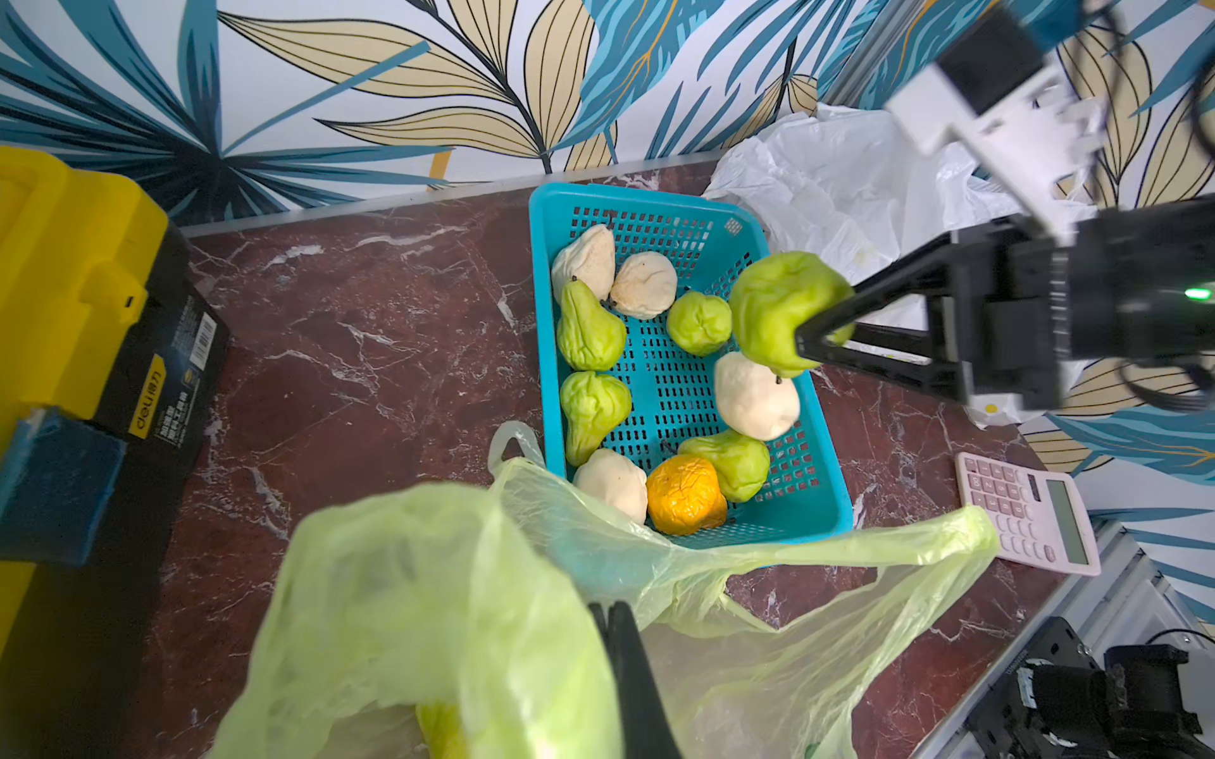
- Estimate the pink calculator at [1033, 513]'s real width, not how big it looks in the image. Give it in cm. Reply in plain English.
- 16 cm or so.
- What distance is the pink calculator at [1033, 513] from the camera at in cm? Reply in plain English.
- Its depth is about 53 cm.
